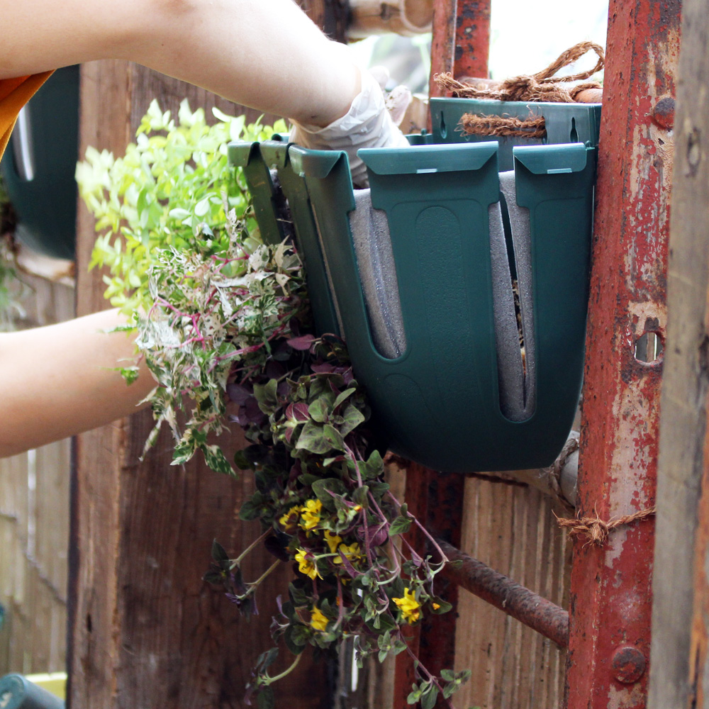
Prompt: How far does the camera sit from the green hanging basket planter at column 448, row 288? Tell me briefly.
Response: Maybe 93.3 centimetres.

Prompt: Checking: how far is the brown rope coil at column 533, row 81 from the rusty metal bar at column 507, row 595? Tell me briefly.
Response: Around 48.7 centimetres.

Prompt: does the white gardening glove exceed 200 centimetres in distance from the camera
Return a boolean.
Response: False

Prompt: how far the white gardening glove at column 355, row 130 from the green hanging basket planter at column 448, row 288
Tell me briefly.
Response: Approximately 17.9 centimetres.

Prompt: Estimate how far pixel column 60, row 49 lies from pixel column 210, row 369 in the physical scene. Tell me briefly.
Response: Looks like 29.7 centimetres.

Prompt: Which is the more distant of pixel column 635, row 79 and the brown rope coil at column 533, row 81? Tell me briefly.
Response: The brown rope coil at column 533, row 81, it's more distant.

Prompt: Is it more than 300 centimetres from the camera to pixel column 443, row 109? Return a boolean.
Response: False

